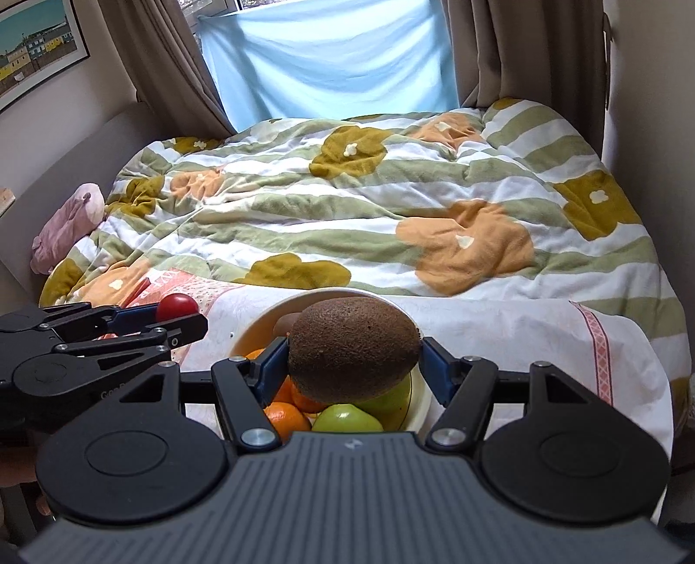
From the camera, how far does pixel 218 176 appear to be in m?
1.048

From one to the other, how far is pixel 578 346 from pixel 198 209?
1.038m

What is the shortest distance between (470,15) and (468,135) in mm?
433

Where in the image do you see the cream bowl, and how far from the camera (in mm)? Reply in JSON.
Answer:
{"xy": [420, 401], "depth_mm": 233}

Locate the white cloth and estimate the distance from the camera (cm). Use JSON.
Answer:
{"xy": [521, 329], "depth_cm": 28.4}

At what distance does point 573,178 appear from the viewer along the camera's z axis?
674 mm

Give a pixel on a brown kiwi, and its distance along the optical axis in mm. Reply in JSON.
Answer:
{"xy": [353, 348], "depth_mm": 118}

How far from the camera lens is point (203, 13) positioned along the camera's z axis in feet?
3.601

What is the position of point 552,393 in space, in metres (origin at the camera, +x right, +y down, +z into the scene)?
(0.059, 0.037, 0.076)

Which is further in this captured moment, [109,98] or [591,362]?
[109,98]

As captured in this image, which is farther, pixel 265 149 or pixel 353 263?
pixel 265 149

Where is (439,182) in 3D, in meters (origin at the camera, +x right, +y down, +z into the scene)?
(0.206, -0.198, 0.724)

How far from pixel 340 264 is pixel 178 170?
89.9cm

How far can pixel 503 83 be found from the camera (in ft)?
2.831

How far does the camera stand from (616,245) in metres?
0.480

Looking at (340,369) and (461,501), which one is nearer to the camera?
(461,501)

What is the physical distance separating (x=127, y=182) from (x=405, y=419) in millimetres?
1391

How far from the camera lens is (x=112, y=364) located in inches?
4.59

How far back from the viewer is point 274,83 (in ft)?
4.435

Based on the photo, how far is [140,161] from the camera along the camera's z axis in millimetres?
1157
